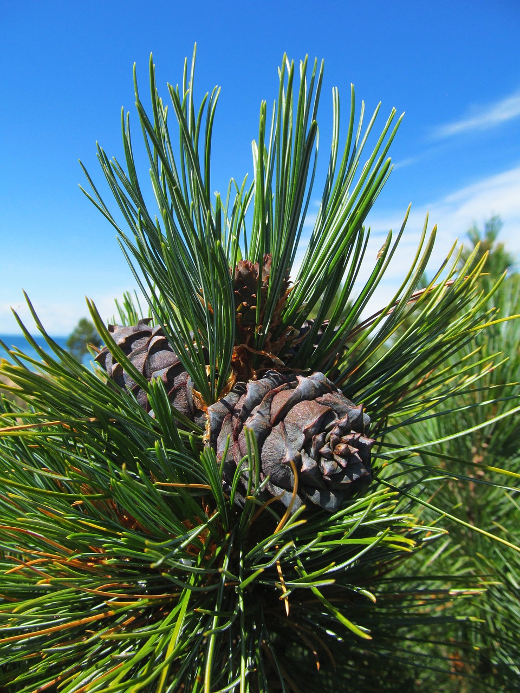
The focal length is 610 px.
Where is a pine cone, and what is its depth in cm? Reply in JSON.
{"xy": [296, 437], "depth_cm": 22.7}
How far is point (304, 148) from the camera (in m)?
0.231
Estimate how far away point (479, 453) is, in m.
0.329
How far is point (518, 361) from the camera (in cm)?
31.5
